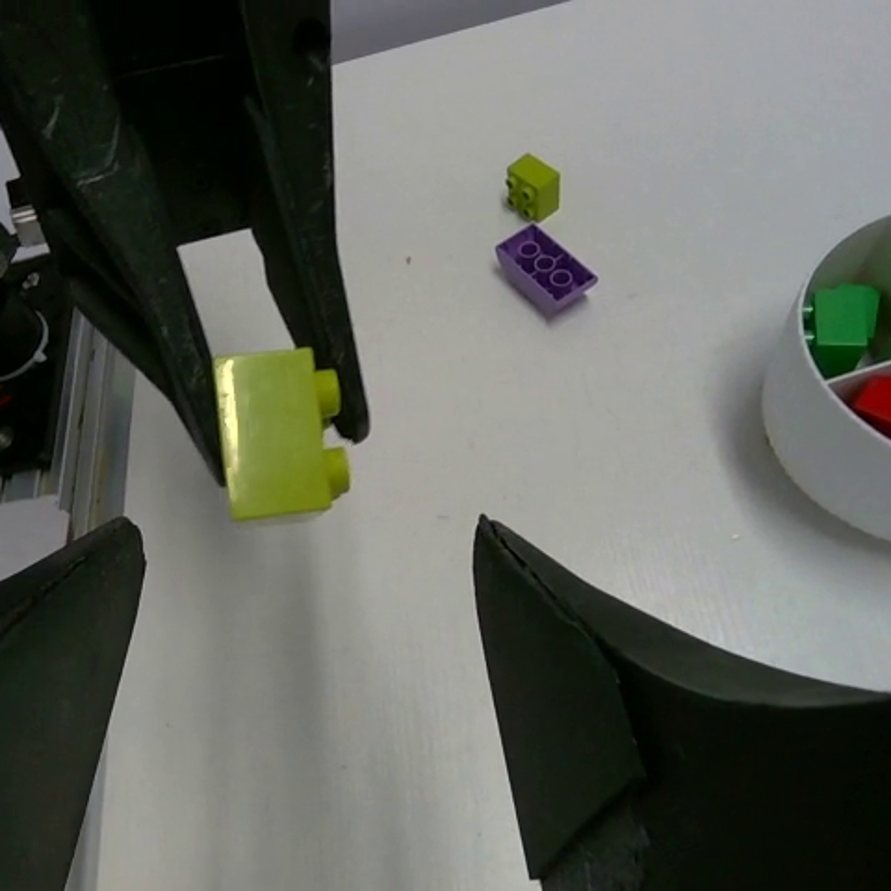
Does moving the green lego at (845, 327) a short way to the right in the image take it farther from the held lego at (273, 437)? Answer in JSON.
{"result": "yes"}

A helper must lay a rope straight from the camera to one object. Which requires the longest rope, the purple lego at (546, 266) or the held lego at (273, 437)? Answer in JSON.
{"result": "the purple lego"}

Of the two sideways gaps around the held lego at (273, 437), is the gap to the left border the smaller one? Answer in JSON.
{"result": "yes"}

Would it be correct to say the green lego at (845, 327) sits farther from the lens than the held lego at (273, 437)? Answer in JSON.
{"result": "yes"}

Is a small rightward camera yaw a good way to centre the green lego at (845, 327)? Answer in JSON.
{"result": "yes"}

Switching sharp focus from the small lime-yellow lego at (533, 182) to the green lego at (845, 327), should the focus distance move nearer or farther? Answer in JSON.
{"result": "nearer"}

